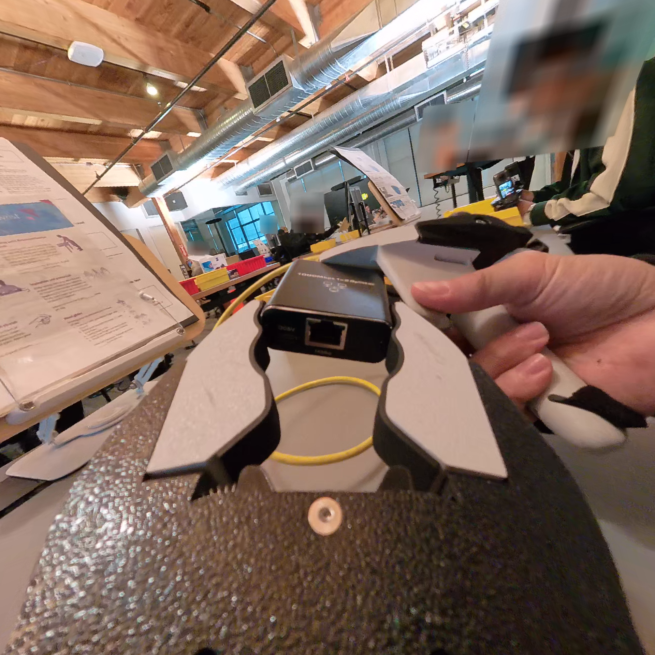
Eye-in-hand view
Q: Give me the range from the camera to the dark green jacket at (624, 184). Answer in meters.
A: 0.661 m.
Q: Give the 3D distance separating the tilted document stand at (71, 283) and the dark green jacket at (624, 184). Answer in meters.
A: 1.147 m.
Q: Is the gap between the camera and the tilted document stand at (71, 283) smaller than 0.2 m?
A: Nope.
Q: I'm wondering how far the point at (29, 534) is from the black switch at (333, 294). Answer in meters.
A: 0.390 m.
